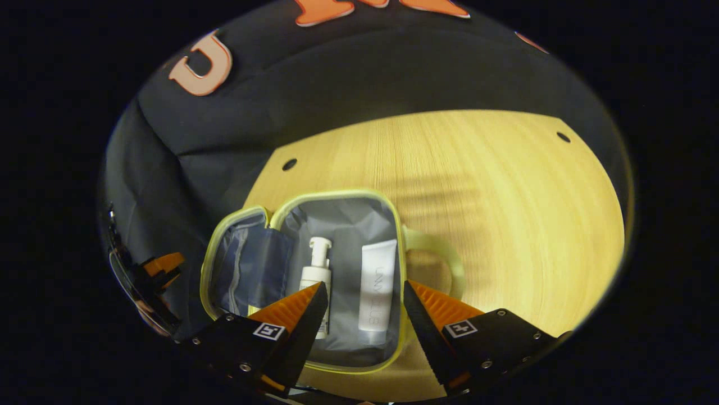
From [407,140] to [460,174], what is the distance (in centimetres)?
15.6

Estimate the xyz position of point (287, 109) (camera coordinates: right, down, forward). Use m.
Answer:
(-0.195, -0.294, 0.380)

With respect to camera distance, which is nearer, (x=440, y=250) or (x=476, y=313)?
(x=476, y=313)

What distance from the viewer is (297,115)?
0.406m

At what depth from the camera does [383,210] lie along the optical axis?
0.261m

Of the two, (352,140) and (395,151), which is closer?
(395,151)

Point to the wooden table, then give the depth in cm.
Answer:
(478, 186), 26.7 cm

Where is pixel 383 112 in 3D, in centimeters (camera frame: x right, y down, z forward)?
(5.7, -28.0, 40.8)

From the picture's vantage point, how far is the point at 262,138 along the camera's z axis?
466mm

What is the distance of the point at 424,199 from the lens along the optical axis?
289 millimetres

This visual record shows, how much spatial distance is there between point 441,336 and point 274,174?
1.782 ft

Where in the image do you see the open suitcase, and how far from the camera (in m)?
(337, 197), 0.270 m

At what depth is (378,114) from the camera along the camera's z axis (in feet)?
1.367

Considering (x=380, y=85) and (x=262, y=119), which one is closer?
(x=380, y=85)

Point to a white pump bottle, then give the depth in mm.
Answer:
[316,273], 231 mm

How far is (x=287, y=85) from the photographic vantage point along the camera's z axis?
0.303 meters

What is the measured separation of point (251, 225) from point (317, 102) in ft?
1.210

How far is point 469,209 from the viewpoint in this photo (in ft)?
0.829

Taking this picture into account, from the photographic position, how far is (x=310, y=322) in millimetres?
97

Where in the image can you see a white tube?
(377, 290)

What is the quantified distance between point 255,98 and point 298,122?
0.157 meters

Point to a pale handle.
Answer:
(442, 248)
